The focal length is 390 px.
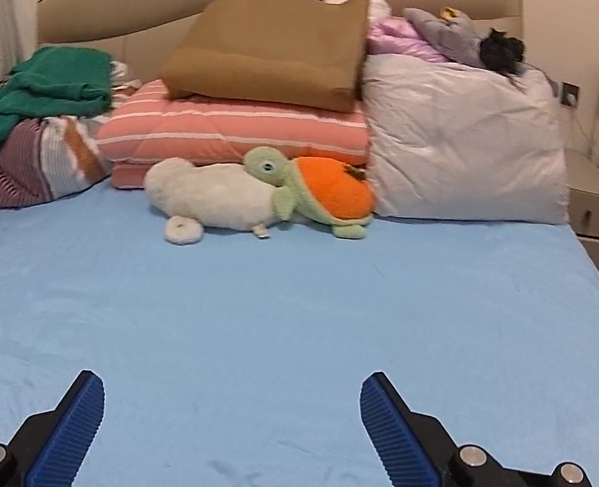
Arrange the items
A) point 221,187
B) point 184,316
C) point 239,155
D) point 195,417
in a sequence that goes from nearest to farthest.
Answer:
point 195,417 < point 184,316 < point 221,187 < point 239,155

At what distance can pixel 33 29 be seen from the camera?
1.058m

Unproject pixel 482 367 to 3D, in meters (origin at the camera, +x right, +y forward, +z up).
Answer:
(0.255, 0.467, -0.159)

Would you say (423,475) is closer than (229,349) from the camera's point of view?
Yes

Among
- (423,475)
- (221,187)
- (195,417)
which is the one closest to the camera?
(423,475)

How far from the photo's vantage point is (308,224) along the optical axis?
0.737 metres

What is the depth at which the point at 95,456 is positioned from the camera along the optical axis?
34.3 centimetres

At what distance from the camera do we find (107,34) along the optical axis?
44.01 inches

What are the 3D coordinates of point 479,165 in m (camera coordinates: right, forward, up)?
(0.351, 0.682, 0.153)

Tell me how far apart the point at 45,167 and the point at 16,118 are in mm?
186

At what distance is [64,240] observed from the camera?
71.1cm

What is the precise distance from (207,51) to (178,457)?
764 millimetres

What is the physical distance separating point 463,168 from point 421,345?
0.366 metres

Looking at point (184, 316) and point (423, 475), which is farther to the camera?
point (184, 316)

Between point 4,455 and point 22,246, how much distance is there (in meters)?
0.843

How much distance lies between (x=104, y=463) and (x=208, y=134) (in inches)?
24.85

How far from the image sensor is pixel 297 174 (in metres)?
0.706

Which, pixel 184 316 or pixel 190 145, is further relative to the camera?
pixel 190 145

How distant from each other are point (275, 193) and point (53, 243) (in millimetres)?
482

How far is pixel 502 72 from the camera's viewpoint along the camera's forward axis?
0.666m

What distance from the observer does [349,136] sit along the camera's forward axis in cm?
74.1

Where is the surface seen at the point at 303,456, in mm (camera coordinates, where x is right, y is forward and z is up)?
(12, 370, -225)

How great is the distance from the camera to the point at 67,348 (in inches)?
18.60
